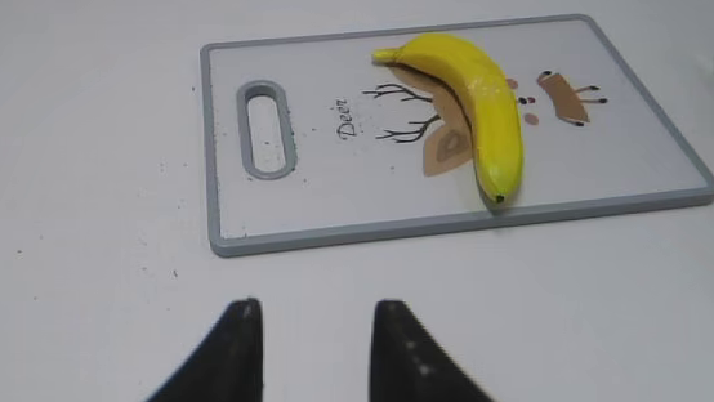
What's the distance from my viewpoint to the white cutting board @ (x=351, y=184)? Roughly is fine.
443 mm.
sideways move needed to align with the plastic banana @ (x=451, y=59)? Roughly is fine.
Right by 108 mm.
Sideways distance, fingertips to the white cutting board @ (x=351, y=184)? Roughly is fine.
Right by 28 mm.
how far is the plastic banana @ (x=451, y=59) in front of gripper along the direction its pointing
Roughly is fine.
390 mm.
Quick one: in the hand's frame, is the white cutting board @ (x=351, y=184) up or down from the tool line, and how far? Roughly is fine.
Down by 86 mm.
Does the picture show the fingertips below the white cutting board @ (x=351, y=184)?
Yes.
